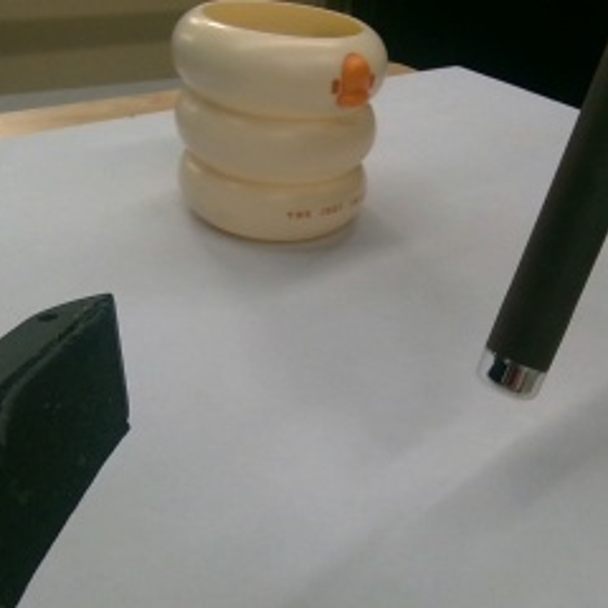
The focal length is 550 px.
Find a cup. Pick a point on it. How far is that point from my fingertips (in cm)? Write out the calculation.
Where the fingertips would meet: at (386, 314), depth ≈ 11.2 cm
Cup: at (279, 62), depth ≈ 22.9 cm
Forward = object depth − fingertip depth = 22.9 − 11.2 = 11.7 cm
Right of the fingertips ≈ -3.4 cm
Down from the fingertips ≈ -10.3 cm
Total distance = √(forward² + right² + down²) = √(11.7² + (-3.4)² + (-10.3)²) = 16.0 cm
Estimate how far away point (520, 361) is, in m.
0.15
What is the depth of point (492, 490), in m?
0.18
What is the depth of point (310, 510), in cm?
16.9
